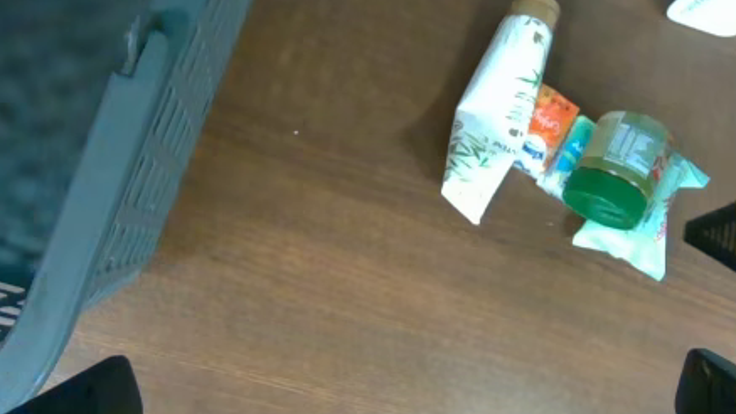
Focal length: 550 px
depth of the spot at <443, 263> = 19.0 inches.
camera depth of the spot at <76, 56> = 17.1 inches.
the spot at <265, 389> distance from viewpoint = 17.8 inches.
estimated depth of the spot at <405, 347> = 18.5 inches.
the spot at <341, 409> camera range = 18.0 inches.
